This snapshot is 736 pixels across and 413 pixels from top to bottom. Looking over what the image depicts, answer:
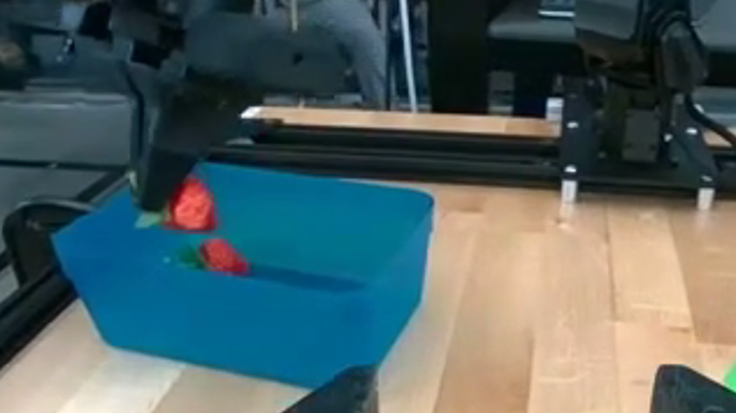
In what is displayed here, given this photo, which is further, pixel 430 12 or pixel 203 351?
pixel 430 12

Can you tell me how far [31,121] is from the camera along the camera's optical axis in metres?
3.416

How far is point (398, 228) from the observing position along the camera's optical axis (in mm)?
467

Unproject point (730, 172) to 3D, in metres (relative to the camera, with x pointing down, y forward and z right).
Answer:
(-0.028, 0.579, 0.291)

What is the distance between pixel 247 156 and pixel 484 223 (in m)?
0.224

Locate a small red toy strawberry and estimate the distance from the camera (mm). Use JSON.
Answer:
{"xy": [193, 203], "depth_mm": 432}

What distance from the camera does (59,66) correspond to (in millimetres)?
3781

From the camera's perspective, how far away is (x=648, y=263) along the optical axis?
0.494 meters

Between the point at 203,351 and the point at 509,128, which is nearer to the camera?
the point at 203,351

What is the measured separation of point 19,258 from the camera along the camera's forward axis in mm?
545

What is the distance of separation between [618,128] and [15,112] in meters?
3.427

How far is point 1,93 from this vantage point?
377.6 cm

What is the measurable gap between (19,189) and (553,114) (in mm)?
2412

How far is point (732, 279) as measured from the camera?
18.45 inches

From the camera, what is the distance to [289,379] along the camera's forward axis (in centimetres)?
39.7

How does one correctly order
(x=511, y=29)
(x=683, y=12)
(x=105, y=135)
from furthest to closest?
(x=105, y=135) → (x=511, y=29) → (x=683, y=12)

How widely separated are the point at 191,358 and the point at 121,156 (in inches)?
107.21

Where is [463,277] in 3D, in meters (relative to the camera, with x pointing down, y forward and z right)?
(0.047, 0.492, 0.064)
